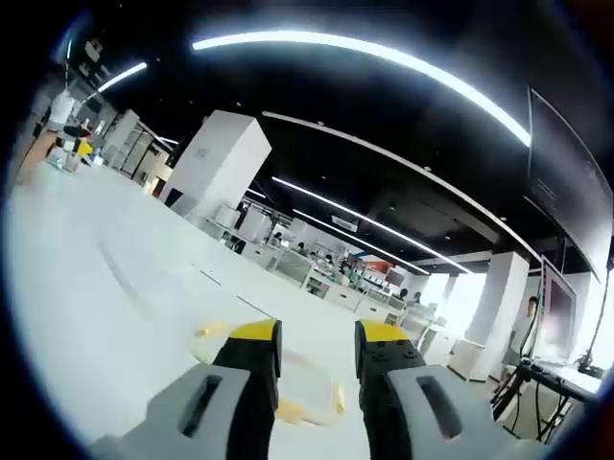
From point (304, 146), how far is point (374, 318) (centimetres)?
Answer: 310.5
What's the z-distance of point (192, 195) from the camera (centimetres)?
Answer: 273.3
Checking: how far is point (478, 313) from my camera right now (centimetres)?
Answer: 300.9
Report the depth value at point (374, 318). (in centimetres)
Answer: 221.4
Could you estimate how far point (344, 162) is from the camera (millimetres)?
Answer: 3506
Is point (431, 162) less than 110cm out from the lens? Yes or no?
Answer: No.
